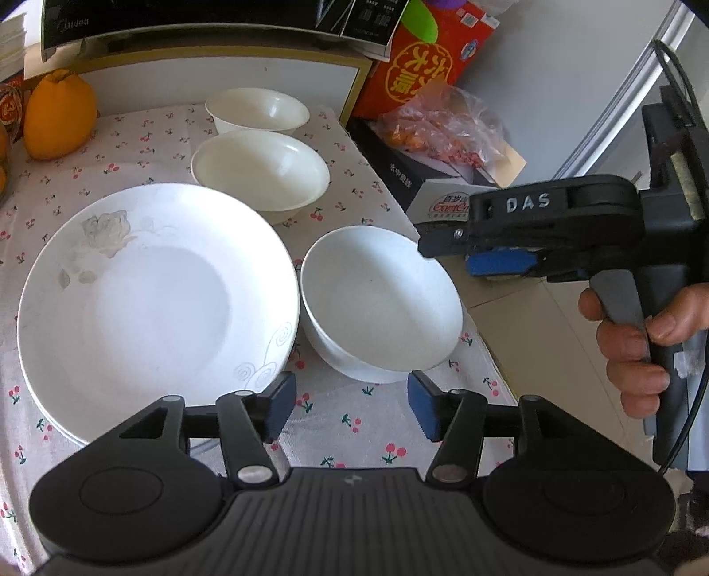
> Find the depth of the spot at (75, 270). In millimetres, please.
In this image, the depth of the spot at (75, 270) is roughly 158 millimeters.
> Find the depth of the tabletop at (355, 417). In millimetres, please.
In this image, the depth of the tabletop at (355, 417) is roughly 203 millimeters.
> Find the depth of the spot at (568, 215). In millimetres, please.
In this image, the depth of the spot at (568, 215) is roughly 107 millimeters.
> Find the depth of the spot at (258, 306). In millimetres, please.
In this image, the depth of the spot at (258, 306) is roughly 193 millimeters.
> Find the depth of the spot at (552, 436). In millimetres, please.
In this image, the depth of the spot at (552, 436) is roughly 74 millimeters.
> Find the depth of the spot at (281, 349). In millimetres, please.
In this image, the depth of the spot at (281, 349) is roughly 162 millimeters.
